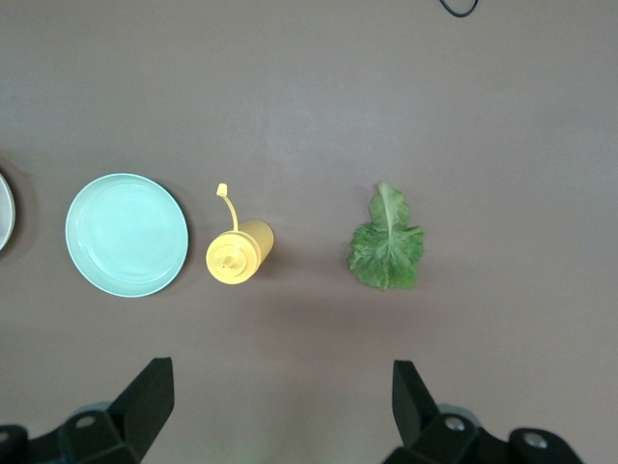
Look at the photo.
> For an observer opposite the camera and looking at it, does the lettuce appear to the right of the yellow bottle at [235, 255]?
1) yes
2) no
2) no
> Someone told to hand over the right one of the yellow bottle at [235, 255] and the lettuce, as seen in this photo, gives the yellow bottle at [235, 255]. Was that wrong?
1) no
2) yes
2) yes
